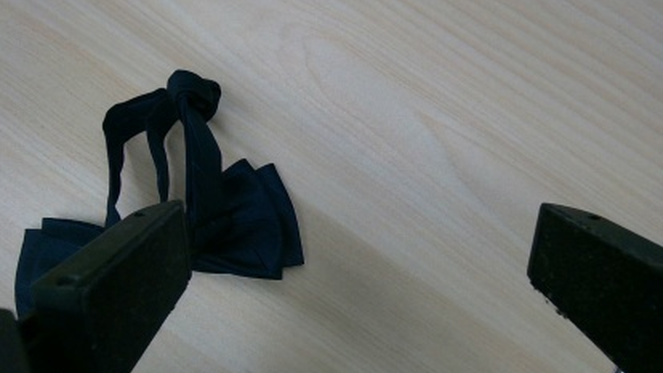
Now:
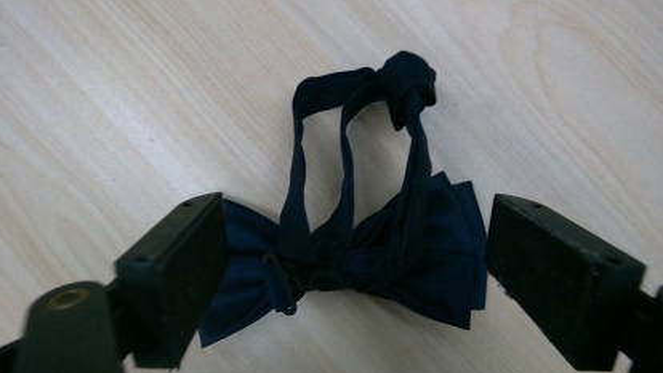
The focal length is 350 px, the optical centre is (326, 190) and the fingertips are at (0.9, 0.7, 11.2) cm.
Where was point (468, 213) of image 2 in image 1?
[270, 188]
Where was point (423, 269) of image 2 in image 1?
[238, 239]
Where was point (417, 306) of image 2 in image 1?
[237, 269]
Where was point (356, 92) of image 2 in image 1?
[154, 108]
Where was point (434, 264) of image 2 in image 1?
[247, 233]
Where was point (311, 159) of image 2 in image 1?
[139, 172]
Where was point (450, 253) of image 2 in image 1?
[258, 222]
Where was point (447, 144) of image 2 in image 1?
[249, 138]
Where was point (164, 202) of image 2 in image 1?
[4, 236]
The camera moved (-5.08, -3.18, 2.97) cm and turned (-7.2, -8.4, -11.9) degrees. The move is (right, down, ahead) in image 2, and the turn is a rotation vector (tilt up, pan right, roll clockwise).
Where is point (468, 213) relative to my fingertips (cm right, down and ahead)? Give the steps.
Match in image 1: (270, 188)
Lens distortion: small
With the camera's turn undone = (270, 188) rotated by (7.2, 8.4, 11.9) degrees = (327, 138)
Shift in x = 327 − 468 = -141 px
Pixels from centre = 327 − 326 = 1 px
Depth = (focal length × move right − pixels from centre × move ahead) / shift = (350 × (-5.08) − 1 × 2.97) / (-141) = (-1778 − 2.97) / (-141) = -1780.97 / (-141) = 12.6 cm
Right of the camera = (x − centre x) × depth / focal length = (468 − 326) × 12.6 / 350 = 5.1 cm
Down from the camera = (y − centre y) × depth / focal length = (213 − 190) × 12.6 / 350 = 0.8 cm
Offset = (right, down, depth) − fingertips = (5.1, 0.8, 12.6) − (0.9, 0.7, 11.2) = (4.2, 0.1, 1.4) cm
Between the fingers? maybe
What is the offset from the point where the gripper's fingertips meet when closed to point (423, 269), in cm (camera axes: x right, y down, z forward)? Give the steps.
Match in image 1: (238, 239)
Lens distortion: small
With the camera's turn undone = (238, 239) rotated by (7.2, 8.4, 11.9) degrees = (288, 181)
Shift in x = 288 − 423 = -135 px
Pixels from centre = 288 − 326 = -38 px
Depth = (focal length × move right − pixels from centre × move ahead) / shift = (350 × (-5.08) − (-38) × 2.97) / (-135) = (-1778 − (-112.86)) / (-135) = -1665.14 / (-135) = 12.3 cm
Right of the camera = (x − centre x) × depth / focal length = (423 − 326) × 12.3 / 350 = 3.4 cm
Down from the camera = (y − centre y) × depth / focal length = (269 − 190) × 12.3 / 350 = 2.8 cm
Offset = (right, down, depth) − fingertips = (3.4, 2.8, 12.3) − (0.9, 0.7, 11.2) = (2.5, 2.1, 1.1) cm
Between the fingers? no
